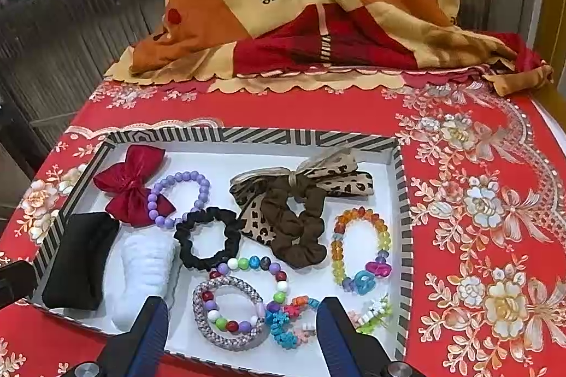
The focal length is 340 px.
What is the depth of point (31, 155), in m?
1.169
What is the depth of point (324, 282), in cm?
26.0
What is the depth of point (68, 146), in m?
0.448
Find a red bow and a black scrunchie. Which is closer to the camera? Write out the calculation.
Red bow: at (125, 178), depth ≈ 34.9 cm
Black scrunchie: at (207, 214), depth ≈ 31.1 cm
Comparison: 31.1 < 34.9
Closer: black scrunchie
